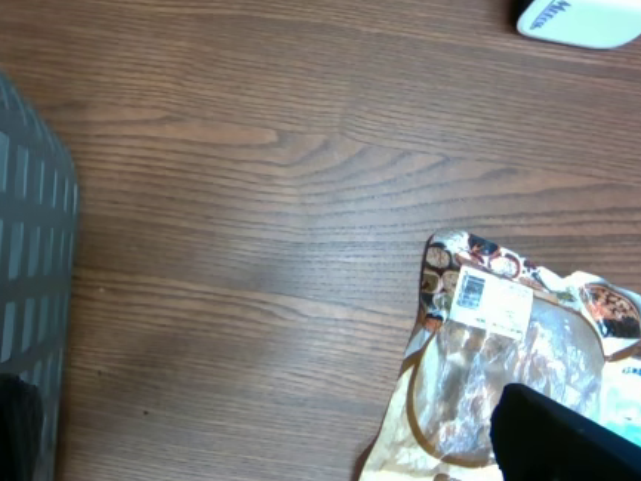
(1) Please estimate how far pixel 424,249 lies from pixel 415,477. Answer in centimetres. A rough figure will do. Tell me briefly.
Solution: The estimated distance from pixel 415,477 to pixel 424,249 is 16 centimetres.
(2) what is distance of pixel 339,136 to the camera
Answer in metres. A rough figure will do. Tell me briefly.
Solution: From the viewpoint of this photo, pixel 339,136 is 0.37 metres away.
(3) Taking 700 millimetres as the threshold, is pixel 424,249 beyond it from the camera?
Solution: no
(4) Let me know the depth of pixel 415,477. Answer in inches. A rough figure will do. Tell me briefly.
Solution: Relative to the camera, pixel 415,477 sits at a depth of 13 inches.
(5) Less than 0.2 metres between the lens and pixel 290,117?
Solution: no
